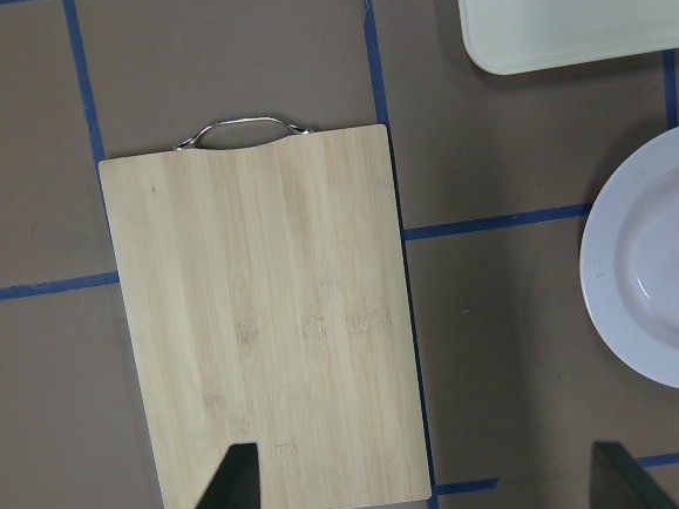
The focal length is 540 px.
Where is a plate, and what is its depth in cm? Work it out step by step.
Location: (665, 305)
Edges: (665, 133), (665, 384)
Apparent size = 384 - 133 = 251 px
Real size ~ 20.6 cm
Distance from the camera = focal length * real size / apparent size = 540 * 20.6 / 251 = 44.3 cm
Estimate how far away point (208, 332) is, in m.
0.48
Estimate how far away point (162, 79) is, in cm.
45.4
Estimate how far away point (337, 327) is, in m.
0.48
